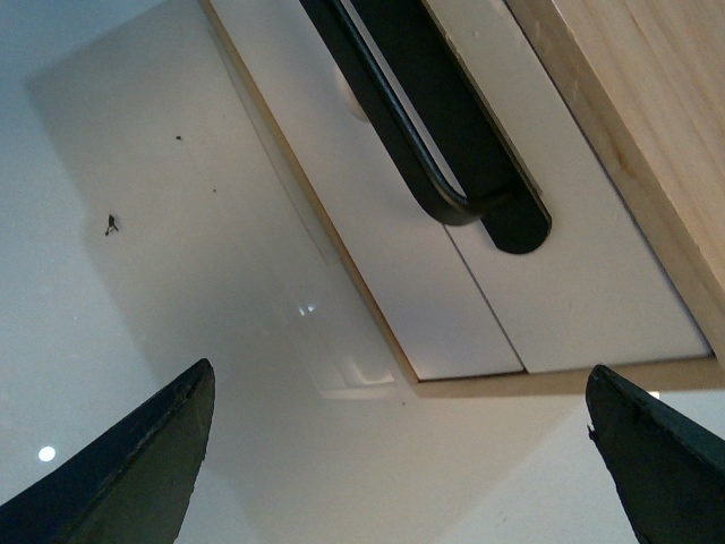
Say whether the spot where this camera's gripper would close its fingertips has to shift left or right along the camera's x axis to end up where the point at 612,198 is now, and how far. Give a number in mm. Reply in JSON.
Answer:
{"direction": "right", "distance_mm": 71}

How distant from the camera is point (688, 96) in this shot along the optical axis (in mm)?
149

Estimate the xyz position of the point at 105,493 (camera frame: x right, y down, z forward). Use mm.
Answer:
(-37, 31, 64)

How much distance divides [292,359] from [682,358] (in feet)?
0.699

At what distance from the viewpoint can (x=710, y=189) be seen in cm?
13.9

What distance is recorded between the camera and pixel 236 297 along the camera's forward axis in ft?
0.951

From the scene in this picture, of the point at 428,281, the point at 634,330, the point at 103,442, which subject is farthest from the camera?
the point at 428,281

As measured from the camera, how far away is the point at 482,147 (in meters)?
0.162

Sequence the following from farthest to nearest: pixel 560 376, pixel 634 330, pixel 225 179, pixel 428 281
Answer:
pixel 225 179
pixel 428 281
pixel 560 376
pixel 634 330

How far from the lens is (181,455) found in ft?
0.277

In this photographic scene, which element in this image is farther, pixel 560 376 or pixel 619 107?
pixel 560 376

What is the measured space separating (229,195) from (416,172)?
7.15 inches

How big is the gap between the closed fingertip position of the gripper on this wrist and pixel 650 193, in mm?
96

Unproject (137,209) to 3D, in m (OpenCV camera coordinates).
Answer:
(-0.140, -0.042, 0.279)

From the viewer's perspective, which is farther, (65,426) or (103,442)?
(65,426)

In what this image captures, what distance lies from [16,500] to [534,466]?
14.26 inches

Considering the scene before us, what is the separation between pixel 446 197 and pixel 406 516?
23.9 cm

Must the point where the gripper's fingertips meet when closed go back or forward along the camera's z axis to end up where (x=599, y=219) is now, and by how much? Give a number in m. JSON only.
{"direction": "forward", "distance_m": 0.046}

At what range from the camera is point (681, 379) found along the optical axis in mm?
148

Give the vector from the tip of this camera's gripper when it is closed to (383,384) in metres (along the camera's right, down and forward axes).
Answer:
(0.007, 0.052, 0.214)

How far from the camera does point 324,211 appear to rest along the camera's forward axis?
310 mm

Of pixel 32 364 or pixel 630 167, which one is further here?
pixel 32 364

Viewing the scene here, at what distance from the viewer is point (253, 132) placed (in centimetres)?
32.1

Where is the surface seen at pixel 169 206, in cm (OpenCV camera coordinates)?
(-12.3, -4.5, 28.7)

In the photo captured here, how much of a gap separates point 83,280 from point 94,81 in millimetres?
132

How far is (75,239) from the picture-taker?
26.2 centimetres

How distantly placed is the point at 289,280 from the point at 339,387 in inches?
3.11
